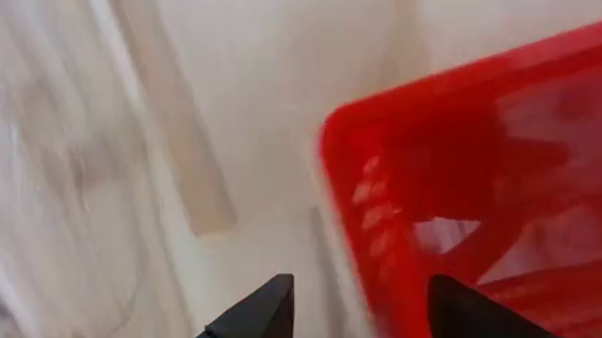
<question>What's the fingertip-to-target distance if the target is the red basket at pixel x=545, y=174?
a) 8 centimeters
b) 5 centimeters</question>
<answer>a) 8 centimeters</answer>
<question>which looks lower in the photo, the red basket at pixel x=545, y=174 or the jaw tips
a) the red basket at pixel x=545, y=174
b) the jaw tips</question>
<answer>b) the jaw tips</answer>
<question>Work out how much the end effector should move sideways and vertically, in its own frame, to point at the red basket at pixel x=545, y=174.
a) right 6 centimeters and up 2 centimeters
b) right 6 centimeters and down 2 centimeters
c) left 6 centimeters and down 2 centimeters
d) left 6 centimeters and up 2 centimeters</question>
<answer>a) right 6 centimeters and up 2 centimeters</answer>
